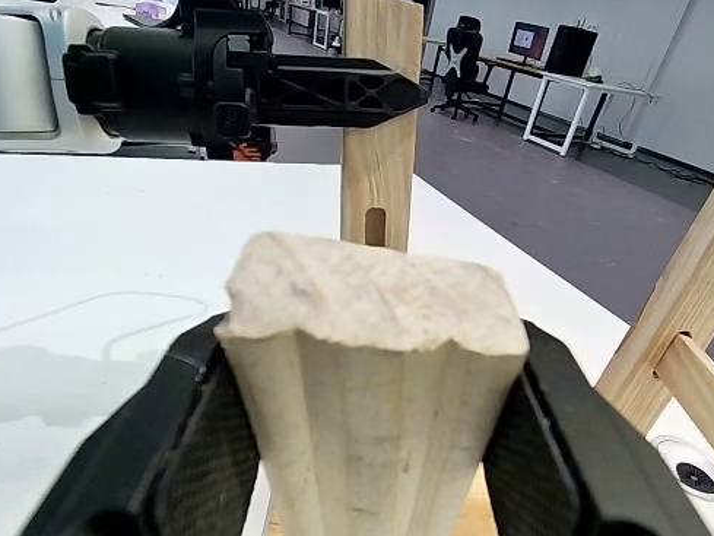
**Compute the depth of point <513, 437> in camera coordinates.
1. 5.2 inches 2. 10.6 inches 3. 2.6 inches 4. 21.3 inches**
3

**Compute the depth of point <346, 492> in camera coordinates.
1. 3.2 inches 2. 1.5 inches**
1

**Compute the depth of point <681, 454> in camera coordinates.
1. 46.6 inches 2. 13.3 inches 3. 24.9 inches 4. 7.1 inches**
2

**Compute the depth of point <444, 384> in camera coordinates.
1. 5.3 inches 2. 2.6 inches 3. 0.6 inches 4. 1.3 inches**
2

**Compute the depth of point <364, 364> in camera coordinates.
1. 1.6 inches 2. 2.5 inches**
2

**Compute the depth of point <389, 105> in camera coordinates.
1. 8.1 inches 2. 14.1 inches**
1

